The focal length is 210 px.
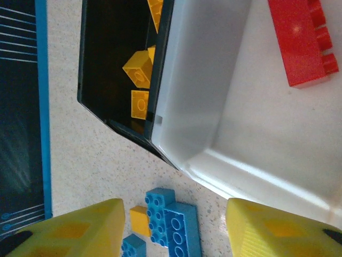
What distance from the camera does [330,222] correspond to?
14.8 centimetres

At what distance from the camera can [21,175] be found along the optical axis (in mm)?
594

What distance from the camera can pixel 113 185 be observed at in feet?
1.13

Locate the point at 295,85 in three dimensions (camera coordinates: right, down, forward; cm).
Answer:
(8.6, -3.2, 14.4)

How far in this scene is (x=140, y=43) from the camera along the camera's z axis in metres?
0.24

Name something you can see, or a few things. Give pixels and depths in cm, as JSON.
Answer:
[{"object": "red brick", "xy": [302, 43], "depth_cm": 13.8}]

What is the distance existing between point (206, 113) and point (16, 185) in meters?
0.65

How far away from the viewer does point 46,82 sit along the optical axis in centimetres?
57.0

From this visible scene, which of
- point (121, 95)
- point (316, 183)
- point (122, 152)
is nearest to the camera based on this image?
point (316, 183)

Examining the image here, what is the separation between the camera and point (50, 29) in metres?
0.45

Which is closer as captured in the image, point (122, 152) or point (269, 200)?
point (269, 200)

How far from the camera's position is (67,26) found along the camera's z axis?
1.295 feet

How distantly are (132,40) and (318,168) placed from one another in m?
0.21

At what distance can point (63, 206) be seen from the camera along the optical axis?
51.3 cm

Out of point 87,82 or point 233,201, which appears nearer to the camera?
point 233,201

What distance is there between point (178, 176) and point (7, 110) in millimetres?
531

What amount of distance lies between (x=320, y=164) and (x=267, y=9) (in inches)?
4.77

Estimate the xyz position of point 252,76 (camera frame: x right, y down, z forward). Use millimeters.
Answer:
(66, -45, 172)
